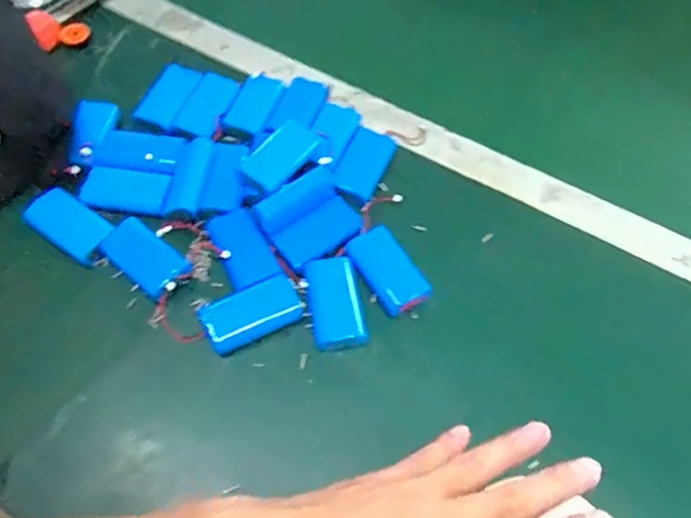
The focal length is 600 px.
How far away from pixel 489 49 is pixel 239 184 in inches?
21.80

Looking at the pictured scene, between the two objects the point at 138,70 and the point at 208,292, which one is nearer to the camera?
the point at 208,292

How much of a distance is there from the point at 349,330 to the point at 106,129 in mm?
279

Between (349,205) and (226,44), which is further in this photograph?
(226,44)

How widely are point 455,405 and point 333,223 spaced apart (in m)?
0.17

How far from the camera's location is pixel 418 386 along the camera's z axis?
453 mm

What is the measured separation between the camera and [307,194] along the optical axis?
481 millimetres

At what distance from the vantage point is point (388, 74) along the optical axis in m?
0.95

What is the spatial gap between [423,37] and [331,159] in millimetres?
498

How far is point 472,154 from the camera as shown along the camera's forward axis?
1.763ft

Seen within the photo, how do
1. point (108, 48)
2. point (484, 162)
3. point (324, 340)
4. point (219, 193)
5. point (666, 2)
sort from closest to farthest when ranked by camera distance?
point (324, 340) → point (219, 193) → point (484, 162) → point (108, 48) → point (666, 2)

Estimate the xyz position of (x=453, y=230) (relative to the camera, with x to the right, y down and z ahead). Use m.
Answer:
(0.087, -0.023, 0.489)

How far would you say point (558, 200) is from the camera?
50.6 centimetres

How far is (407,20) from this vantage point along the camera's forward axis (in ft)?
2.96

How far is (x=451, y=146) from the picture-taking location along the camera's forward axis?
21.25 inches

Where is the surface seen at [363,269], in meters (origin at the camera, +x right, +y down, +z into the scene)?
(0.014, 0.008, 0.459)

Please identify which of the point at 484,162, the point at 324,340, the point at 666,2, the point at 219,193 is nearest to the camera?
the point at 324,340

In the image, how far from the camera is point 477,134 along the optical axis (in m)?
0.94

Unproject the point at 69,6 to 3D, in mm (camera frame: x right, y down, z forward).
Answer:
(-269, -247, 591)

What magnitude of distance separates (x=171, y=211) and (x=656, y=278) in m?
0.38

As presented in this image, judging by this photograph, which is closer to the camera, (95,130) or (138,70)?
(95,130)

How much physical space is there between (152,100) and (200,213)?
0.13 metres

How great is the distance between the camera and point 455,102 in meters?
0.93
